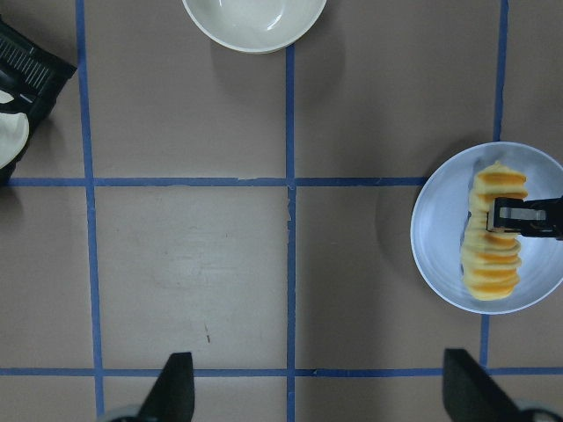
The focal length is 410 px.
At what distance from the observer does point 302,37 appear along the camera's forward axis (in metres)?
0.46

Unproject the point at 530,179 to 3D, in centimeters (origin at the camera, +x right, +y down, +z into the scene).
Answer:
(29.0, -3.9, 47.9)

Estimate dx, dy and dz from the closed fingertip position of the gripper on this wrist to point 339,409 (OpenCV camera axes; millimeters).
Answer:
(58, 192, 357)

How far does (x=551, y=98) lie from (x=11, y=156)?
1.966 feet

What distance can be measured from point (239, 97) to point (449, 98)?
24.4cm

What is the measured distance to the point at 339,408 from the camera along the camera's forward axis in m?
0.52

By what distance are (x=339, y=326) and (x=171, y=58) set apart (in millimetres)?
376

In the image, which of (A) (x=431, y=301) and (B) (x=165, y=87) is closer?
(B) (x=165, y=87)

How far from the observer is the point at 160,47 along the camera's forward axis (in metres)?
0.47

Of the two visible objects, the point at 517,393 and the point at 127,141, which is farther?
the point at 517,393

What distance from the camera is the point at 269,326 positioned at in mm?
505

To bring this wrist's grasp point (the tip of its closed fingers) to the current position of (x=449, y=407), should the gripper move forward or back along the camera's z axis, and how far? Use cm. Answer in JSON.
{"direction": "back", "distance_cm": 2.1}

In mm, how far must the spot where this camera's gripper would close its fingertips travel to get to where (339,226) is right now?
337

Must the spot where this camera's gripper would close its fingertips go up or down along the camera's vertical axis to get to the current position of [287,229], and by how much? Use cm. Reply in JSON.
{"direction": "up", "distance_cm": 3.8}

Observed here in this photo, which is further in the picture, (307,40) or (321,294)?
(321,294)

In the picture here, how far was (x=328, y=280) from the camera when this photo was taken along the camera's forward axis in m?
0.50

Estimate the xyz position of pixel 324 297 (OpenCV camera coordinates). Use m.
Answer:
(0.049, 0.104, 0.501)

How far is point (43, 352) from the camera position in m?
0.51

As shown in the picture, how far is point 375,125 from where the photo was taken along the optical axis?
1.563 feet

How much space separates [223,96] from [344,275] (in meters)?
0.26

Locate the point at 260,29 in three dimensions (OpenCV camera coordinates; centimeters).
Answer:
(-2.6, -20.5, 45.6)

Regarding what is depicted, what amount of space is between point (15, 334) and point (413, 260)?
0.50 metres

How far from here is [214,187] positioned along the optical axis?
19.07 inches

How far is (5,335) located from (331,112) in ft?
1.59

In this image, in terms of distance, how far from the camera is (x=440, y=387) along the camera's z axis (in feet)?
1.69
